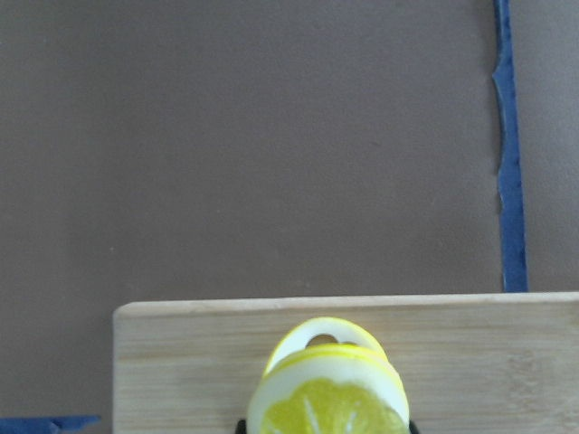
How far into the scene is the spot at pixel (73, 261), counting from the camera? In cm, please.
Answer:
18.1 cm
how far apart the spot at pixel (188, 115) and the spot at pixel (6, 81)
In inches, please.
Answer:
3.3 in
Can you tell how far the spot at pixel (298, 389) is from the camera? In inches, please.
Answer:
4.9 in
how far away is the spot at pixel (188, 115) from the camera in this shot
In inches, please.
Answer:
7.2 in
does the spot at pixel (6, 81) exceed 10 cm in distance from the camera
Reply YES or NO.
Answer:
YES
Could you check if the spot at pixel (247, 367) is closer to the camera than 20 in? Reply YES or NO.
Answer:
YES
